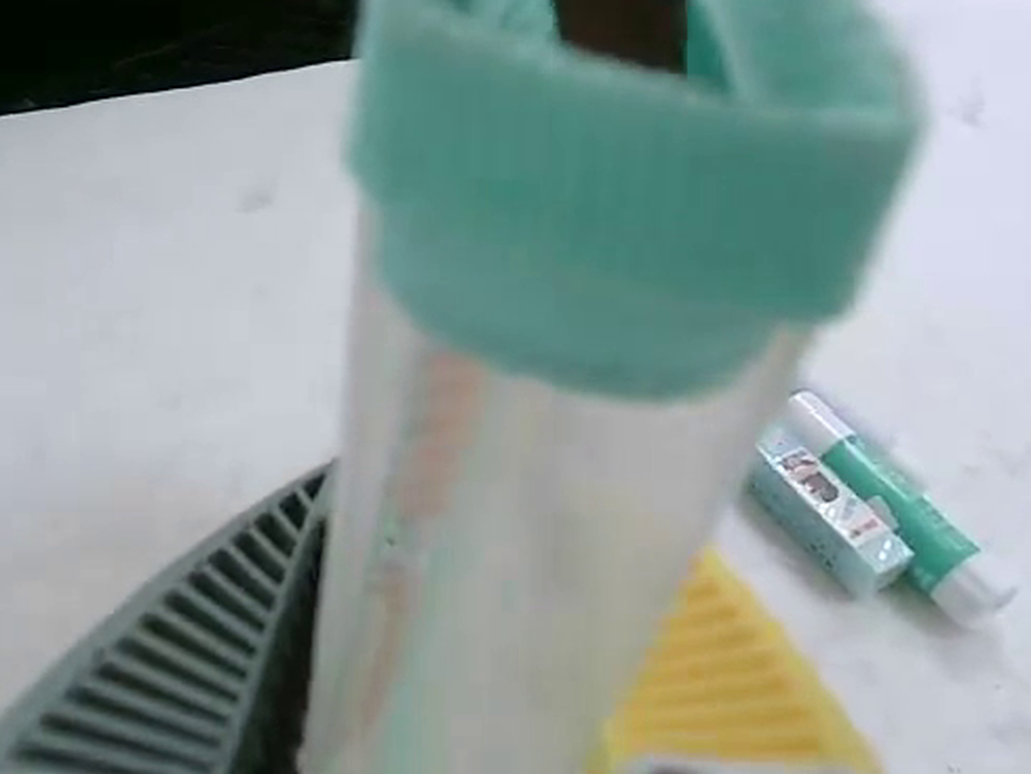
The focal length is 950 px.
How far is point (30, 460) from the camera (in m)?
0.282
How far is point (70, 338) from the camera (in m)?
0.319
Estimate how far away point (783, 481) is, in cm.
26.9
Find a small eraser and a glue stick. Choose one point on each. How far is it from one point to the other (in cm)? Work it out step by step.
Small eraser: at (823, 511), depth ≈ 26.0 cm
Glue stick: at (892, 511), depth ≈ 26.1 cm
Gap in the image plane ≈ 1.9 cm
Depth gap = 26.1 − 26.0 = 0.1 cm
Straight-line distance = √(gap in the image plane² + depth gap²) = √(1.9² + 0.1²) = 1.9 cm
